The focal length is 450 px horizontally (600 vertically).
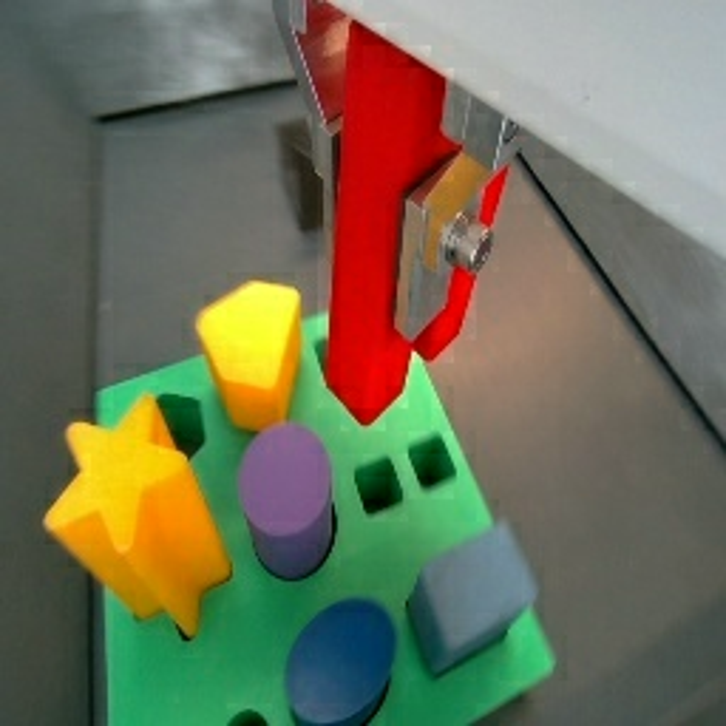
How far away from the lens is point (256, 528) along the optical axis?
0.742 ft

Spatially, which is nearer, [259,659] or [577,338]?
[259,659]

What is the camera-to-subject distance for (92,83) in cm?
54.3

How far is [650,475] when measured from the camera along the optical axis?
0.358 m

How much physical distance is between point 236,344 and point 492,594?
17.9cm

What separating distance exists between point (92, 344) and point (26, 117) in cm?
21.1

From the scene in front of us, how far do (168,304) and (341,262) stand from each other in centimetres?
33.5

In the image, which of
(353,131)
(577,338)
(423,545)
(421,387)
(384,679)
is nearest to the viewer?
(353,131)

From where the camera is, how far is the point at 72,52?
0.534 metres

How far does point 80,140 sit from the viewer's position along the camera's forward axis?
50.5 cm

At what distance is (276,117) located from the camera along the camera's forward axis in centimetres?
57.7

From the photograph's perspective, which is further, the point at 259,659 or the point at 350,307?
the point at 259,659

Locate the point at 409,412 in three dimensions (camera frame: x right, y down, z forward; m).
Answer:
(0.040, 0.025, 0.319)

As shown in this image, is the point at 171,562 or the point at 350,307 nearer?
the point at 350,307

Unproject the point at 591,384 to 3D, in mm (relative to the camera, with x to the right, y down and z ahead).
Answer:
(213, 12, 398)

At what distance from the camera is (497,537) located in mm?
226

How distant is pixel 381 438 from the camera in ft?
1.010

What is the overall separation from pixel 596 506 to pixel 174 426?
0.331m

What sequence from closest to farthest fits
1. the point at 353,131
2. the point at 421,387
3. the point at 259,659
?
the point at 353,131
the point at 259,659
the point at 421,387

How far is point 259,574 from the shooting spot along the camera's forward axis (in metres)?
0.262

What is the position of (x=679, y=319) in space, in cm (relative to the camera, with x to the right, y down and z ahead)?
(30.0, -3.3, 40.7)

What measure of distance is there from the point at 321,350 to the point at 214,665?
0.179 metres

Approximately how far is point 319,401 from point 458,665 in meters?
0.154
